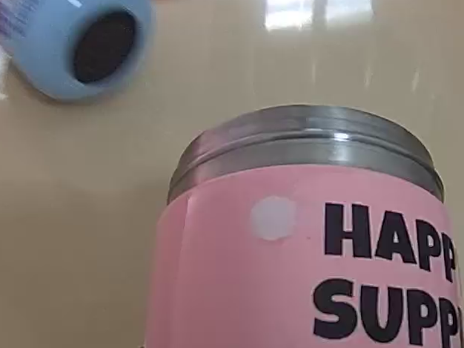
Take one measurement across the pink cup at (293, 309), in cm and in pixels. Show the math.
True span ≈ 7.0 cm
Edges: (147, 319), (460, 298)
Apparent span = √((460 - 147)² + (319 - 298)²) = 314 px
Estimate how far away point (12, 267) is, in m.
0.240
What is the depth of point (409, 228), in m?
0.117
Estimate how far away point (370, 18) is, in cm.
37.4
